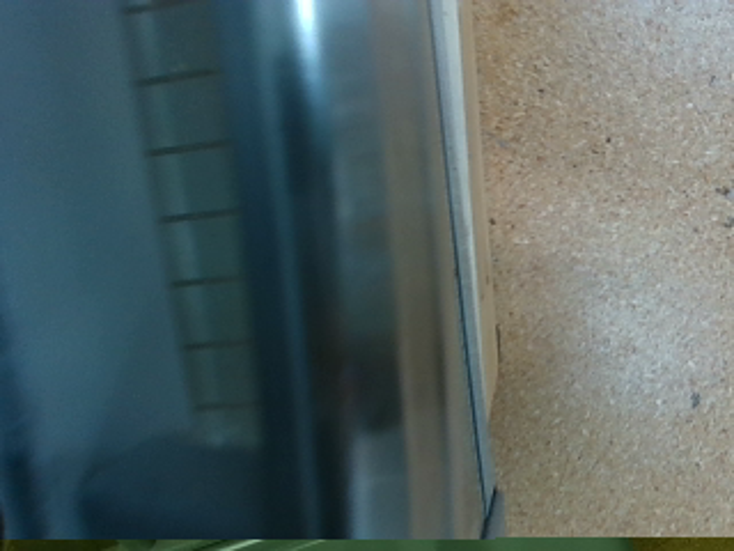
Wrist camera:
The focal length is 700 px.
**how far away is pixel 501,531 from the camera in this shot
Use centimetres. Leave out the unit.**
24.4

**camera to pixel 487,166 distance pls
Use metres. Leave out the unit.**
0.301

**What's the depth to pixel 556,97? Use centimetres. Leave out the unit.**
28.9

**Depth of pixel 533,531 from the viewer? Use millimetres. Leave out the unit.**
332

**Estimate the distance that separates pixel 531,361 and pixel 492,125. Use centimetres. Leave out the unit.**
10.6

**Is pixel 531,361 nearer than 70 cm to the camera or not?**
Yes.

